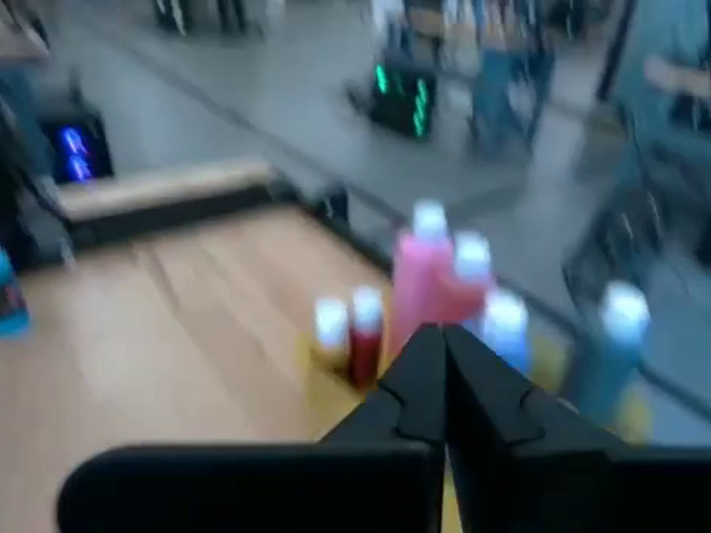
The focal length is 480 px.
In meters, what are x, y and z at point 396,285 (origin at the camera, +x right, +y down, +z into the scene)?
(0.039, 0.017, 0.447)

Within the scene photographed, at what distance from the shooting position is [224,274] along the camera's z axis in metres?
0.606

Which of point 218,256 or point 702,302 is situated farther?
point 702,302

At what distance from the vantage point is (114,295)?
558mm

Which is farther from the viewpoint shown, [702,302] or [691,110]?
[691,110]

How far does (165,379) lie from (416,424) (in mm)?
446

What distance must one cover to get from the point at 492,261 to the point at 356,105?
248.2cm

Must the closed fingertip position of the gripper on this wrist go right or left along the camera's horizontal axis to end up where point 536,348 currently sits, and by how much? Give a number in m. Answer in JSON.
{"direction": "right", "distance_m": 0.151}

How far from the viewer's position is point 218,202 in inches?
29.01

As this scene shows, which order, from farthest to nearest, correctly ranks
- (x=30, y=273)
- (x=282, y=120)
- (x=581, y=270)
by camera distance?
(x=282, y=120)
(x=581, y=270)
(x=30, y=273)

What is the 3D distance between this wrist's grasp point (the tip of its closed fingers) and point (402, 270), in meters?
0.325

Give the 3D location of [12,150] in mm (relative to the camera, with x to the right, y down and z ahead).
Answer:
(-357, -122, 536)

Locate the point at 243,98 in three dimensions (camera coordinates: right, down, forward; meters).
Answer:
(-0.935, -1.429, 4.168)

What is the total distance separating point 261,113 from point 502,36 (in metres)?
1.910

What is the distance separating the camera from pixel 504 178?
3.196m

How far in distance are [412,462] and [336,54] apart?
235.86 inches

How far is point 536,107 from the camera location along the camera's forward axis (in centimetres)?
352.1

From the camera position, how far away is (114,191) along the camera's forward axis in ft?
2.472

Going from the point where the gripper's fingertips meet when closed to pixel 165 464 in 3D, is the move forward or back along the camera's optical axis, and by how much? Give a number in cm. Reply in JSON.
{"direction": "back", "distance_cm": 7.3}

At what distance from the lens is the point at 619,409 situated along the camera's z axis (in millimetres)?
360

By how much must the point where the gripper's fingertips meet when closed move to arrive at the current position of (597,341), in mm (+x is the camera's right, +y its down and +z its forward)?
(153, 36, 222)

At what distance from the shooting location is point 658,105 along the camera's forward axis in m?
2.541

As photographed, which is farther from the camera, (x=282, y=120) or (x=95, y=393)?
(x=282, y=120)

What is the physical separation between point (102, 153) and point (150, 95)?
208.6 centimetres

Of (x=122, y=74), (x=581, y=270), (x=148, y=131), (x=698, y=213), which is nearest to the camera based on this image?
(x=581, y=270)

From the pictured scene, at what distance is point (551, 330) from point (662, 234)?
1.781 feet

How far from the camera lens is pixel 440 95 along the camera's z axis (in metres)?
4.047
